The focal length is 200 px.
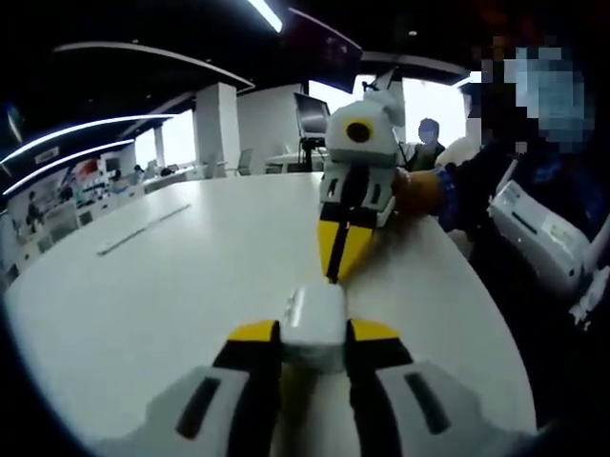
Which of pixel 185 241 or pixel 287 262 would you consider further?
pixel 185 241

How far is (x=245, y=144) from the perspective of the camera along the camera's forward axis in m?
4.761

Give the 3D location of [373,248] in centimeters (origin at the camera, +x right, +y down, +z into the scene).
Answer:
(7.6, 2.5, 22.7)

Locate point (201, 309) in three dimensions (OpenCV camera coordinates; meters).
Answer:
(-0.093, 0.072, 0.147)

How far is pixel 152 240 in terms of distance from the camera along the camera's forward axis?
0.286 metres

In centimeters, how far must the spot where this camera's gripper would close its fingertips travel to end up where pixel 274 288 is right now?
5.8

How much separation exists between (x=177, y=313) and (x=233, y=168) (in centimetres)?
462.0

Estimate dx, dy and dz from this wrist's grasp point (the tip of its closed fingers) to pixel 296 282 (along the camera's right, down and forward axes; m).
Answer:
(-0.008, 0.000, 0.058)

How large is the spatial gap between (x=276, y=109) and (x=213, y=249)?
197.20 inches

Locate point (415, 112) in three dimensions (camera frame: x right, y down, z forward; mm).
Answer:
(2423, -2613, 3553)

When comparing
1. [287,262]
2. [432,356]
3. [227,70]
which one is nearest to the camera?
[432,356]

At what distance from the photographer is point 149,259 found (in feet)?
0.734

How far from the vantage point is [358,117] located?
171 millimetres

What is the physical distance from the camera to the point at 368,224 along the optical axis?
17.6 centimetres

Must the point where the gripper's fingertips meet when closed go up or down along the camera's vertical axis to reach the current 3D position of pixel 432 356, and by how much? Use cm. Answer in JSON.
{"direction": "down", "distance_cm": 3.4}

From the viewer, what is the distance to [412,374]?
2.04 inches

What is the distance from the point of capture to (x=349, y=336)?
9.1cm

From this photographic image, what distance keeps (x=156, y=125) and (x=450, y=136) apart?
854.2 cm

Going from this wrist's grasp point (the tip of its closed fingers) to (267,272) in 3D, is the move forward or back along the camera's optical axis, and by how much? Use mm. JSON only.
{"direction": "forward", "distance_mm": 74}

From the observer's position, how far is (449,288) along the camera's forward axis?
0.146m

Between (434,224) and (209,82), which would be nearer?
(434,224)

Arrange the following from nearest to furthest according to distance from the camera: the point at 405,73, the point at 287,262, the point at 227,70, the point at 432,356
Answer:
the point at 432,356 < the point at 287,262 < the point at 227,70 < the point at 405,73

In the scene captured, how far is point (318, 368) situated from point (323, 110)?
1142 millimetres

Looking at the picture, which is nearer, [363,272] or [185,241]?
[363,272]

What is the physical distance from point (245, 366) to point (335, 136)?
0.663 feet

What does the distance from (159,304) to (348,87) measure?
1287mm

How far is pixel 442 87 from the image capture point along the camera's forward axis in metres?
3.007
